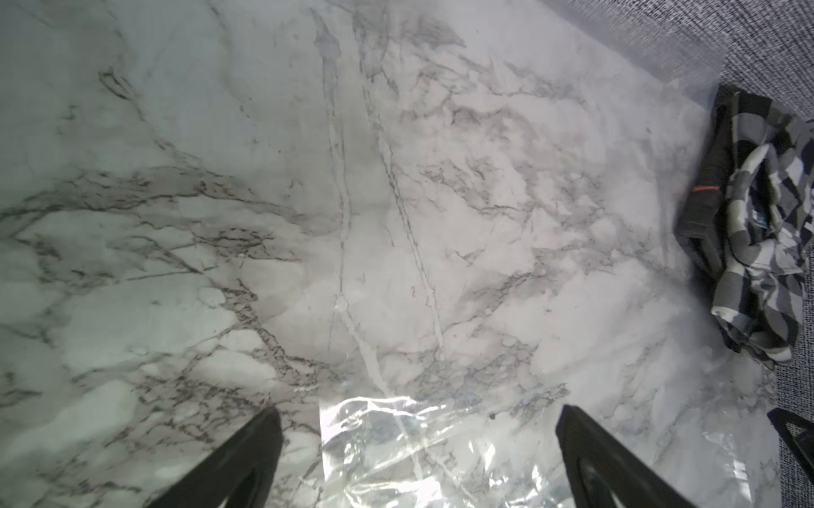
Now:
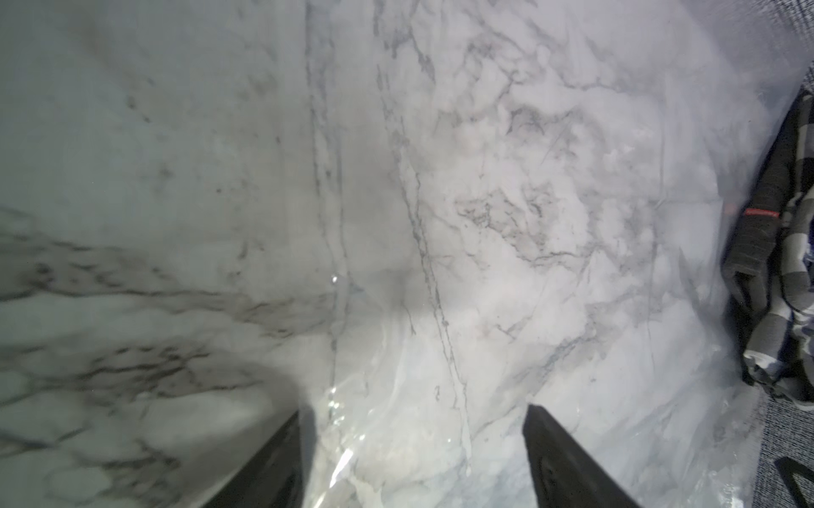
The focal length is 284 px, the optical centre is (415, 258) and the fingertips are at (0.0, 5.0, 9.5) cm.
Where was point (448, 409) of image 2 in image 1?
[423, 305]
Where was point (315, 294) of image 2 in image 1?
[330, 212]
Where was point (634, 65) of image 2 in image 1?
[552, 78]
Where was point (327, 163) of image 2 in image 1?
[336, 139]
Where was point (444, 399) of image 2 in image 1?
[419, 297]
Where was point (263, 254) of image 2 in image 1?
[302, 187]
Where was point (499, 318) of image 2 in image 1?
[456, 247]
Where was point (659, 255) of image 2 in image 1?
[601, 218]
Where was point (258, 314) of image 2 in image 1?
[298, 220]
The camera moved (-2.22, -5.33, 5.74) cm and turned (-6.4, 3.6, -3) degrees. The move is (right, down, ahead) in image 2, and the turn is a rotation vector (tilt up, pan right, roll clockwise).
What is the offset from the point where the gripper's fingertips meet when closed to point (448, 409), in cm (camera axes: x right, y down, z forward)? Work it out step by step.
Same point in image 1: (423, 305)
Lens distortion: small
Without the rotation = (423, 305) rotated by (6.4, -3.6, 3) degrees = (404, 273)
Shift in y = 273 - 409 = -136 px
Pixels from centre = 273 - 258 = 15 px
Depth = (focal length * move down - pixels from centre * move ahead) / shift = (284 * (-5.33) - 15 * 5.74) / (-136) = (-1513.72 - 86.1) / (-136) = -1599.82 / (-136) = 11.8 cm
Right of the camera ≈ 1.4 cm
Down from the camera ≈ 5.9 cm
From the fingertips = (right, down, depth) - fingertips = (1.4, 5.9, 11.8) - (0.0, 5.0, 9.5) = (1.4, 0.9, 2.3) cm
Between the fingers? no
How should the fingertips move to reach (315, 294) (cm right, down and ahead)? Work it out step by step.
Same point in image 1: (330, 212)
Lens distortion: small
Without the rotation = (330, 212) rotated by (6.4, -3.6, 3) degrees = (311, 172)
Shift in y = 172 - 294 = -122 px
Pixels from centre = 172 - 258 = -86 px
Depth = (focal length * move down - pixels from centre * move ahead) / shift = (284 * (-5.33) - (-86) * 5.74) / (-122) = (-1513.72 - (-493.64)) / (-122) = -1020.08 / (-122) = 8.4 cm
Right of the camera = (x - centre x) * depth / focal length = (315 - 415) * 8.4 / 284 = -3.0 cm
Down from the camera = (y - centre y) * depth / focal length = (294 - 258) * 8.4 / 284 = 1.1 cm
From the fingertips = (right, down, depth) - fingertips = (-3.0, 1.1, 8.4) - (0.0, 5.0, 9.5) = (-3.0, -3.9, -1.1) cm
Between the fingers? no
